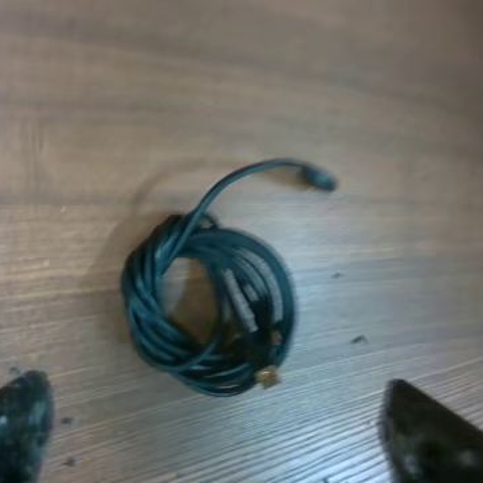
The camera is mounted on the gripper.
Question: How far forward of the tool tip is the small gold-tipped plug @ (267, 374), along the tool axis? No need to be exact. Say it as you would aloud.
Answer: One hundred forty millimetres.

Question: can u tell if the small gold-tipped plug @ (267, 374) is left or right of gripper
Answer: Right.

